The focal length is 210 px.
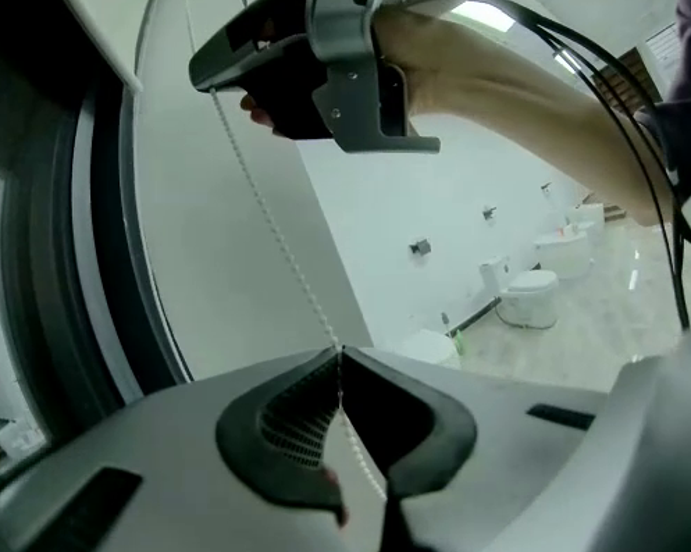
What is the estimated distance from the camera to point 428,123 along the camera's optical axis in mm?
2259

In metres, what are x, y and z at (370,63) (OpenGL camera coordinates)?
(0.014, 0.111, -0.077)

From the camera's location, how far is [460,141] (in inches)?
92.43

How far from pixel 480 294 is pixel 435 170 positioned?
5.334ft

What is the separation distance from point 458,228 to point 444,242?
0.29m

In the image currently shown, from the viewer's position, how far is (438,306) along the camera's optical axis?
222.7cm

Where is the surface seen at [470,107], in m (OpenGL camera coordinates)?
(0.087, 0.112, -0.104)

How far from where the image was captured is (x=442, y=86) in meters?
0.10

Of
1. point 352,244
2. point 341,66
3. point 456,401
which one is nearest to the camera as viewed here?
point 456,401

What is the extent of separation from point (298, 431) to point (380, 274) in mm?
2018

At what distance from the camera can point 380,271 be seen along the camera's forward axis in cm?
206.0

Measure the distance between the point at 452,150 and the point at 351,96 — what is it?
305.4 centimetres

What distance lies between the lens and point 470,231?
2.33 m

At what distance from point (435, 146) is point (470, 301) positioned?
8.809 feet

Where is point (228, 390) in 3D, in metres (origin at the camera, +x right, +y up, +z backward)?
(-0.041, -0.042, -0.066)

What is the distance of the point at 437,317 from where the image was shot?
2.23 meters

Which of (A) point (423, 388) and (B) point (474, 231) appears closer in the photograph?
(A) point (423, 388)

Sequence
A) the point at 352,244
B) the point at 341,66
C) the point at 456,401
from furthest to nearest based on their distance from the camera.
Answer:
1. the point at 352,244
2. the point at 341,66
3. the point at 456,401

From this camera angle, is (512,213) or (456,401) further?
(512,213)

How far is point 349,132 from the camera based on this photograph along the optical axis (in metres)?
0.11

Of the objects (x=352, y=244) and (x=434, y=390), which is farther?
(x=352, y=244)

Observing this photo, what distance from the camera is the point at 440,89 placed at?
0.10 m

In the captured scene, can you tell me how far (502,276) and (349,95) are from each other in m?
2.56
